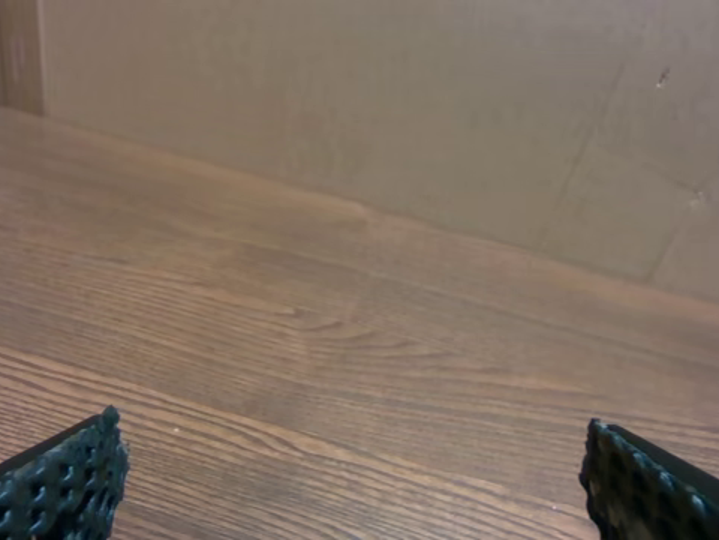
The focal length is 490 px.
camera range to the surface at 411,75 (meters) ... 0.553
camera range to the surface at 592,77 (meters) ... 0.526
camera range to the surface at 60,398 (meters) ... 0.285
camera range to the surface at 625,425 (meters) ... 0.376
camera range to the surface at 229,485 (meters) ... 0.263
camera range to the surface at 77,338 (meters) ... 0.328
